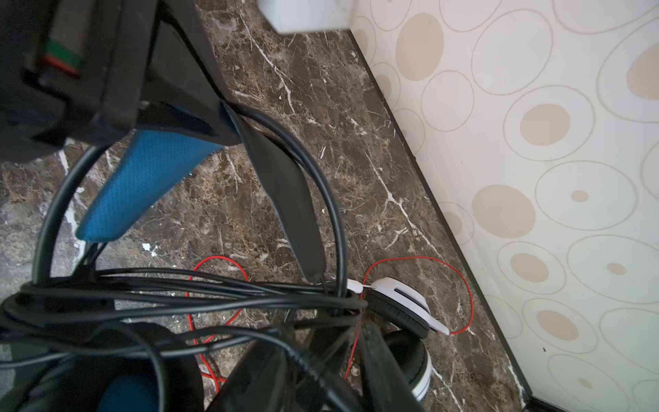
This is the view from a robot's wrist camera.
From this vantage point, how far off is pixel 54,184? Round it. Maybe 28 cm.
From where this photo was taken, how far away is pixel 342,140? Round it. Roughly 45 cm from the viewpoint.
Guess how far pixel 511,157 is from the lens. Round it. About 39 cm from the camera.
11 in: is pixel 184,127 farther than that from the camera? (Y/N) N
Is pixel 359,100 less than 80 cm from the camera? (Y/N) Y
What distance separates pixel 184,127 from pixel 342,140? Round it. Straight line: 35 cm.
